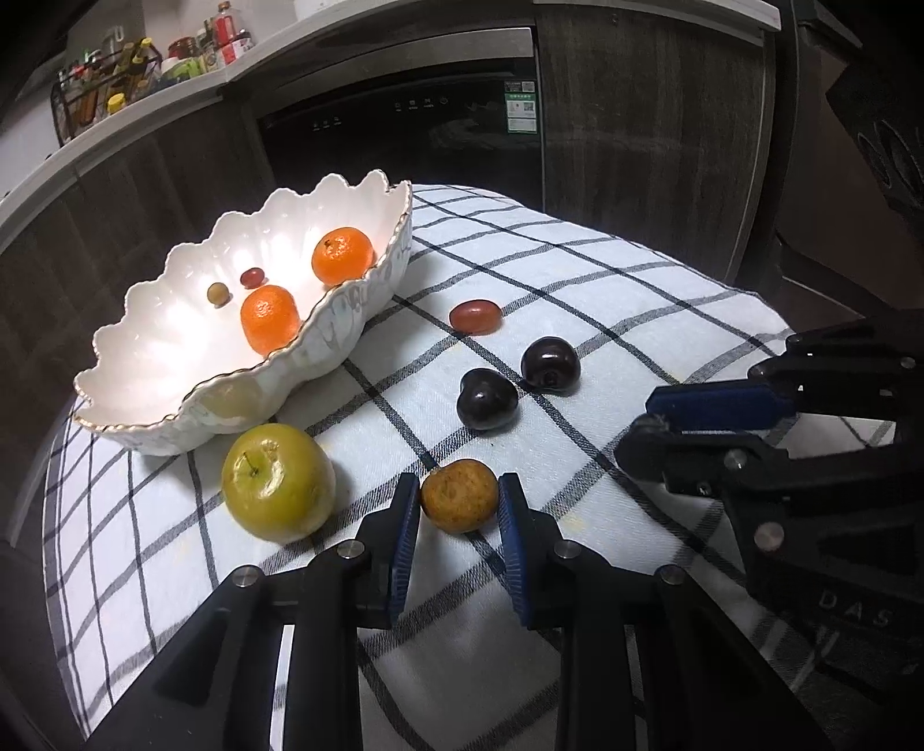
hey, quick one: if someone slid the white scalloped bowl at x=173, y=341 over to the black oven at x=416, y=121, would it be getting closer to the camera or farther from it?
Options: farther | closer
farther

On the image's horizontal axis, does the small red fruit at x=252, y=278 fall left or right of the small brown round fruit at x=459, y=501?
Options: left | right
left

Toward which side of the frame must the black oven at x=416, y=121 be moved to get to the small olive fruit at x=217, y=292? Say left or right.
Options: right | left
left

